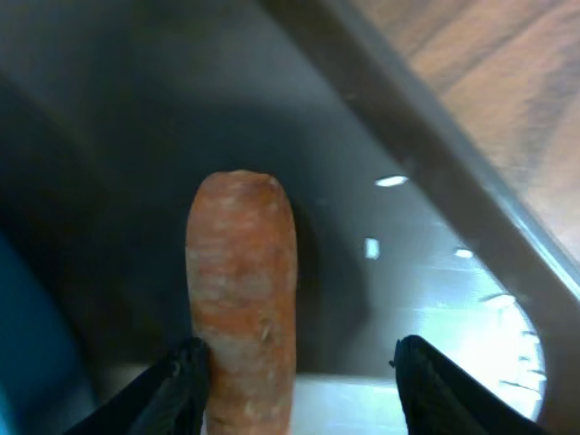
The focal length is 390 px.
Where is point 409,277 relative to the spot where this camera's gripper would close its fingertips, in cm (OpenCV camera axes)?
(3.3, -1.7, 1.5)

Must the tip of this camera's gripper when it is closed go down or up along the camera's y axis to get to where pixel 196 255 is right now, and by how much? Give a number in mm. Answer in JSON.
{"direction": "up", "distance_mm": 25}

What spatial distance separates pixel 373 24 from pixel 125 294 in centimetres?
10.5

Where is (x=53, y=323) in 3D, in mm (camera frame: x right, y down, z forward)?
(-61, 27, 101)

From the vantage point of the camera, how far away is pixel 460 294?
0.109 meters

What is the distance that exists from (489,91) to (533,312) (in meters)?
0.061

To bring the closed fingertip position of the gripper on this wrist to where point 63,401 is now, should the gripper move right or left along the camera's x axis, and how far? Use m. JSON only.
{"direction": "left", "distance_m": 0.054}

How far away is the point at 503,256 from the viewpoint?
0.334ft

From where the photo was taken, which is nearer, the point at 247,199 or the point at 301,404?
the point at 247,199

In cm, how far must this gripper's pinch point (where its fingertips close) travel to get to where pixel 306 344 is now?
2.1

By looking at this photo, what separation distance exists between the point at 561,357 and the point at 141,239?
4.80 inches

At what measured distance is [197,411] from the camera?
0.091 m

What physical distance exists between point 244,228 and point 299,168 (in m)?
0.030

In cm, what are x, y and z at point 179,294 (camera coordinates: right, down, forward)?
(-3.3, 2.3, 11.8)

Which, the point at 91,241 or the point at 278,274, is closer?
the point at 278,274

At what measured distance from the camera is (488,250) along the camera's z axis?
104mm

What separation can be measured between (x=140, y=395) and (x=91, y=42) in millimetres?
96

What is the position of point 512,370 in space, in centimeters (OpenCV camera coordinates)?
(6.4, 4.4, 11.0)

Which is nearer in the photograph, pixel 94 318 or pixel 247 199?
pixel 247 199

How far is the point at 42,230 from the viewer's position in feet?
0.391

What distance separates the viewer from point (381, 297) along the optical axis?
4.40 inches

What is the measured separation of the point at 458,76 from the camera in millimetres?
104

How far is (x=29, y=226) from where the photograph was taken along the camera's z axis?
4.70 inches

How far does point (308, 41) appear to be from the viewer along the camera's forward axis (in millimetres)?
104

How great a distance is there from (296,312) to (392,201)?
4.2cm
